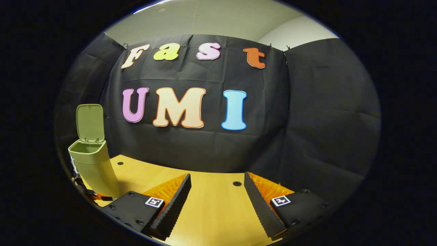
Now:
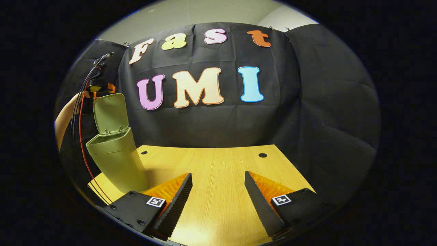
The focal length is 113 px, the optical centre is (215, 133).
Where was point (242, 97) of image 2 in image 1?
[223, 124]
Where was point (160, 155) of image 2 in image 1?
[134, 171]
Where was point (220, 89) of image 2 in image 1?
[201, 113]
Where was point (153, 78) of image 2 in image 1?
[138, 90]
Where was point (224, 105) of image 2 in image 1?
[204, 130]
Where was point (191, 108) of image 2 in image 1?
[170, 128]
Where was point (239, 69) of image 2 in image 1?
[225, 93]
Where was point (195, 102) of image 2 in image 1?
[174, 123]
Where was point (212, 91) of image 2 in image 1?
[193, 114]
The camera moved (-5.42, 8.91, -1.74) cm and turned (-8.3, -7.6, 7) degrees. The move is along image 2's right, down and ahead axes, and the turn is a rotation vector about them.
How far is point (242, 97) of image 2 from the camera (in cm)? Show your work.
Same point in image 1: (223, 124)
Lens distortion: too large to triangulate
Depth ≈ 70.4 cm
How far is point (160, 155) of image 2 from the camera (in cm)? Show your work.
Same point in image 1: (134, 171)
Lens distortion: too large to triangulate
Depth ≈ 67.6 cm
